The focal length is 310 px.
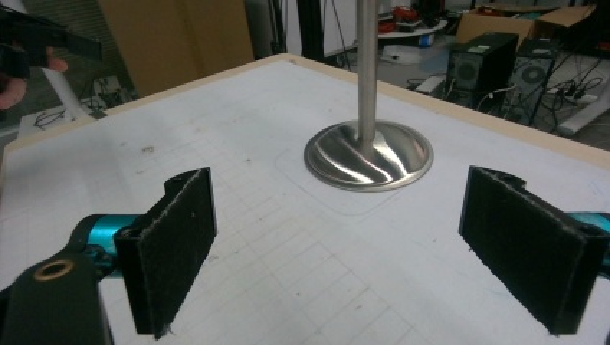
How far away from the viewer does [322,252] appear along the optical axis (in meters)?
0.258

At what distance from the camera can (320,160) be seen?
1.172 ft

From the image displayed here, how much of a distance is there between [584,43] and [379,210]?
2.823 m

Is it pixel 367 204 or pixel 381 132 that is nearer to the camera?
pixel 367 204

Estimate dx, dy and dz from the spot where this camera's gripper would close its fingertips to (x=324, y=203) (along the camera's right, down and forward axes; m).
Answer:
(0.010, 0.024, 0.193)

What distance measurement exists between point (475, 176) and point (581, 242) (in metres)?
0.035

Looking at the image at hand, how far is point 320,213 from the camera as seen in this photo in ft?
0.968

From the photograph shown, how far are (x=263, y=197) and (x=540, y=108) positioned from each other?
1.900m

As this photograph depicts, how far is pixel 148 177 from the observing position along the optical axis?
0.374m

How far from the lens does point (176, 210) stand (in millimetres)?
75

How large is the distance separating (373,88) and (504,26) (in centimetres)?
241.5

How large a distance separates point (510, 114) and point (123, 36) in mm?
2026

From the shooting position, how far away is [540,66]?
4.520 ft

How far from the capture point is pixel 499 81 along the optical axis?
5.228 ft

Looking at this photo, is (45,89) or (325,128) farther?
(45,89)

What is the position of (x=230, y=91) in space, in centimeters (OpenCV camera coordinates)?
(-13.5, -14.7, 57.0)

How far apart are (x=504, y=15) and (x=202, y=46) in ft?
7.104

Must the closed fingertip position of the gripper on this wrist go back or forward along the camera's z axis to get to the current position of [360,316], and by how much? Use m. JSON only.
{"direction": "forward", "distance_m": 0.099}

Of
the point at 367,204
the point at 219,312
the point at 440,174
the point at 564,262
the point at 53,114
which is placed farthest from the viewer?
the point at 53,114

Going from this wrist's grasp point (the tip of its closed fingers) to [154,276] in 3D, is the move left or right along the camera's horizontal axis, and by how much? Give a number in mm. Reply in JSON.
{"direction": "left", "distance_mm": 40}

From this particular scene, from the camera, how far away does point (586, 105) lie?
1612mm

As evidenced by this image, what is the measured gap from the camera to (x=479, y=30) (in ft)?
7.512

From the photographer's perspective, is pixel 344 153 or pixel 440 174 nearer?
pixel 440 174

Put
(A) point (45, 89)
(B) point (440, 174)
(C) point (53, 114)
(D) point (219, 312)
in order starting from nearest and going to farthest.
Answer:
(D) point (219, 312) < (B) point (440, 174) < (C) point (53, 114) < (A) point (45, 89)

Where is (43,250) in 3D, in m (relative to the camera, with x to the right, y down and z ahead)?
(-0.248, 0.075, 0.295)

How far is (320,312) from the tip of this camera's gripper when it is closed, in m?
0.139

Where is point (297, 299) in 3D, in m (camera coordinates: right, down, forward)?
(-0.006, 0.093, 0.226)
